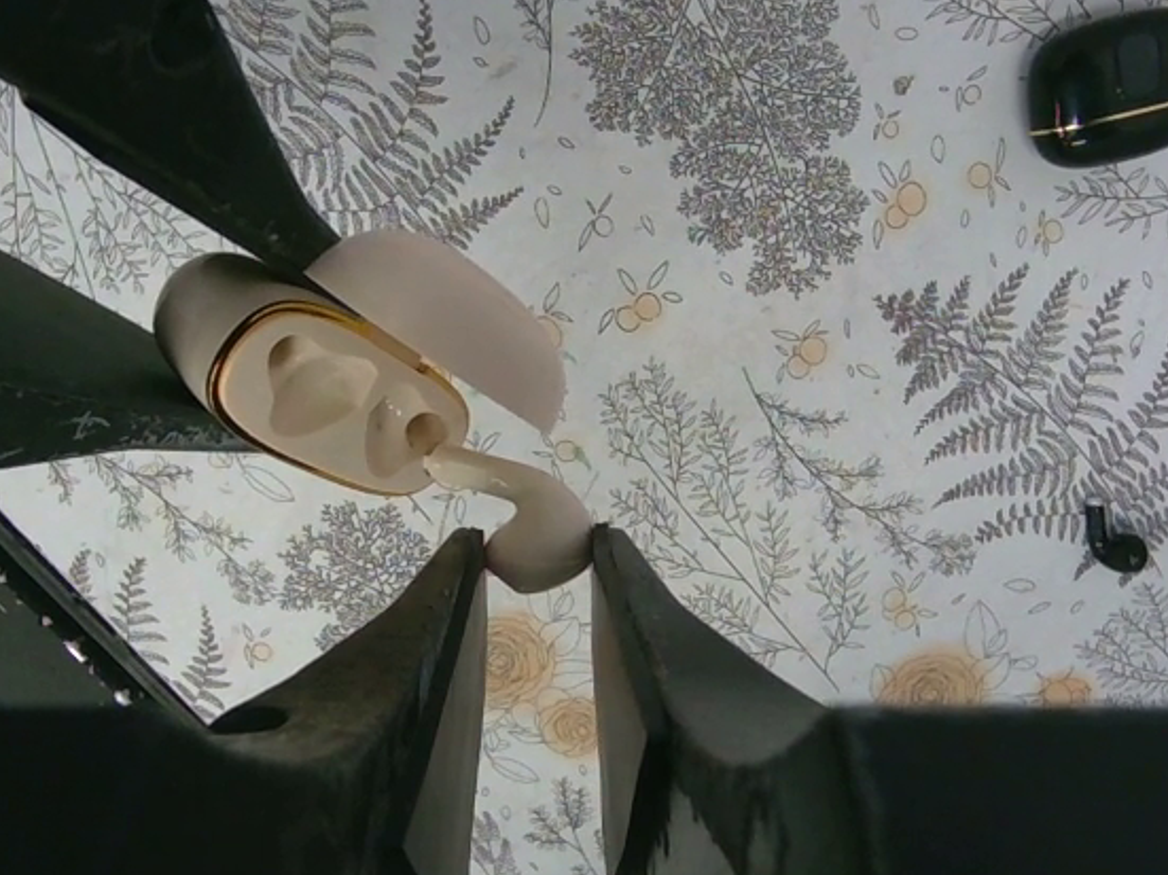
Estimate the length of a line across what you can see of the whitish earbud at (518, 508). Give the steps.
True size ~ 2.4 cm
Opposite edges: (484, 454), (564, 582)
Size in pixels = sqrt((564 - 484)**2 + (582 - 454)**2) = 151 px
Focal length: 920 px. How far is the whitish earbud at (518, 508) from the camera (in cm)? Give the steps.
Distance = focal length * true size / size in pixels = 920 * 2.4 / 151 = 14.6 cm
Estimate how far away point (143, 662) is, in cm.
34.8
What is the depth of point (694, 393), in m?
0.326
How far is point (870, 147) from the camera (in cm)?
30.4
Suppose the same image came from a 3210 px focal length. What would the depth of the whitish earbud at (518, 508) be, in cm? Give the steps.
Distance = focal length * true size / size in pixels = 3210 * 2.4 / 151 = 51.0 cm
